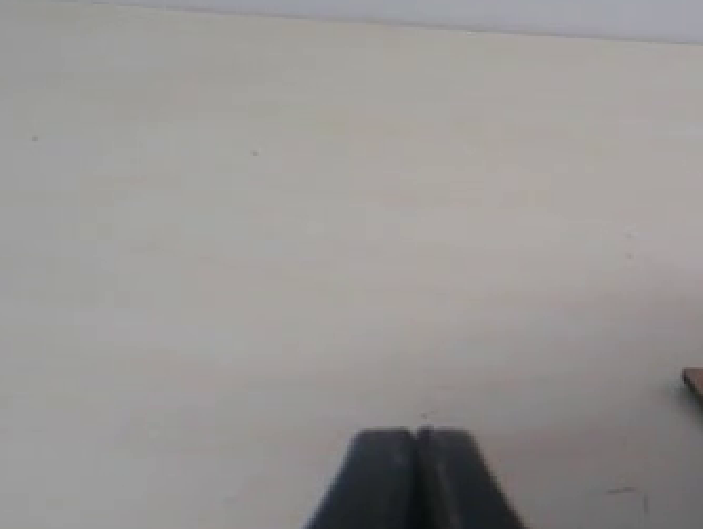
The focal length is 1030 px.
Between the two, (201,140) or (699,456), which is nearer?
(699,456)

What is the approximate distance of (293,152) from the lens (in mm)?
522

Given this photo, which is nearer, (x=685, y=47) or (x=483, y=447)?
(x=483, y=447)

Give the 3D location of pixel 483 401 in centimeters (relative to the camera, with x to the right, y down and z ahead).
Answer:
(4.8, 5.0, 37.8)

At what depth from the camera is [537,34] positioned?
0.65 m

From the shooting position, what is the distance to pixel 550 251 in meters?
0.45

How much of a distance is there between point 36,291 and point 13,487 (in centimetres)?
10.4

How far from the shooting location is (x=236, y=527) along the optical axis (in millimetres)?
332

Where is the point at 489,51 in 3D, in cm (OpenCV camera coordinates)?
(8.4, -13.0, 62.3)

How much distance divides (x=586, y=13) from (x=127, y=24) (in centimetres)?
28.6

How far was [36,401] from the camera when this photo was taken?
37.7cm

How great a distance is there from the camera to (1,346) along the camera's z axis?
1.316 ft

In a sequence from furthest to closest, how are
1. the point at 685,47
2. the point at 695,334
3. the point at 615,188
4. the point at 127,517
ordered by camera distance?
the point at 685,47, the point at 615,188, the point at 695,334, the point at 127,517

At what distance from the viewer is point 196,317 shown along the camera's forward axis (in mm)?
416

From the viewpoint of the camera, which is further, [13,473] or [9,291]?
[9,291]

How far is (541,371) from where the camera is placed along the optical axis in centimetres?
39.0

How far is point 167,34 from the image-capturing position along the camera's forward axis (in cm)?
63.4

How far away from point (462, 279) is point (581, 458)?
107mm

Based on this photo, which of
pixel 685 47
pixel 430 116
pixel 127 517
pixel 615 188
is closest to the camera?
pixel 127 517

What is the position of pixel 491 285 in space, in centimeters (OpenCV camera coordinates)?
(5.9, 0.9, 43.4)

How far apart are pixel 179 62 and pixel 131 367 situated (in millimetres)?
261

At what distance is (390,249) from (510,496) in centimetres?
14.4

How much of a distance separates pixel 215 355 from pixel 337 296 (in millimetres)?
59
